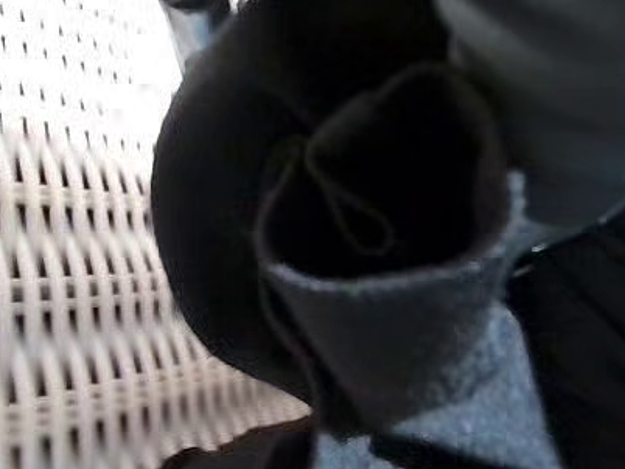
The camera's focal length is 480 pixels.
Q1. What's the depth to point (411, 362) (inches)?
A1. 2.7 in, roughly.

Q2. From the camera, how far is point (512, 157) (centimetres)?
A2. Approximately 6.9 cm.

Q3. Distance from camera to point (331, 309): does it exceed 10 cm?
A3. No

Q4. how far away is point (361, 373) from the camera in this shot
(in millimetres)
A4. It's 70 mm away.

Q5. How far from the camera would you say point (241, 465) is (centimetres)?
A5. About 8.9 cm.

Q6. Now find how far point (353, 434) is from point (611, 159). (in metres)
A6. 0.054 m or so.

